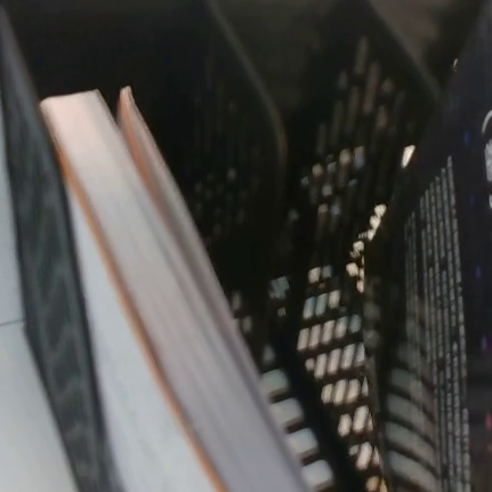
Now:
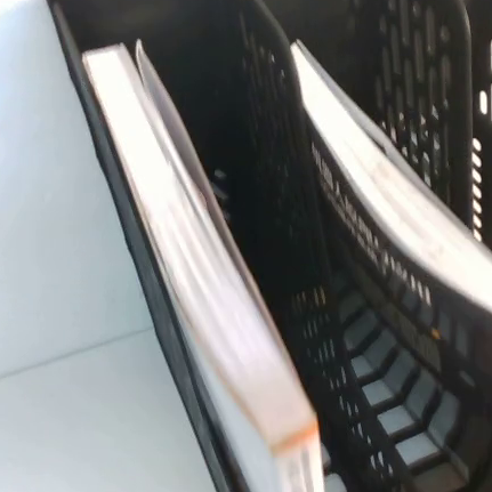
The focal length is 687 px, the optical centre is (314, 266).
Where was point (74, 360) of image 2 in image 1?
out of view
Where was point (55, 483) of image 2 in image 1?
out of view
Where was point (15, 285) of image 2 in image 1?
out of view
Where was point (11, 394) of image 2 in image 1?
out of view
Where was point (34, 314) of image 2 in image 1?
out of view
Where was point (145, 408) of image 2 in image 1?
out of view
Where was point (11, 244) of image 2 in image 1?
out of view
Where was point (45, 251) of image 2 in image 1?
out of view
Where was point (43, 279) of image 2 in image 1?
out of view
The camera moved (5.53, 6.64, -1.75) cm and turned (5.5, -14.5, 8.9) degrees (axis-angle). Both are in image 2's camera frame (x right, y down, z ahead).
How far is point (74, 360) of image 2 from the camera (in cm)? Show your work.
Same point in image 1: out of view, so can't triangulate
Depth by eye ~ 53.1 cm
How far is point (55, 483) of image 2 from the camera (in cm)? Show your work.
Same point in image 1: out of view, so can't triangulate
Depth by eye ~ 46.5 cm
